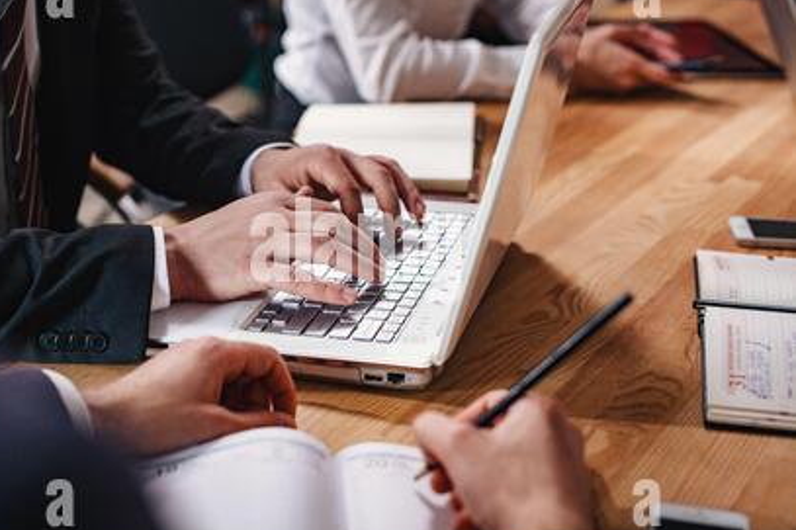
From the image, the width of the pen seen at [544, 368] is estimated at 0.8 cm.
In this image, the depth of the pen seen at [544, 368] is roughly 107.7 cm.
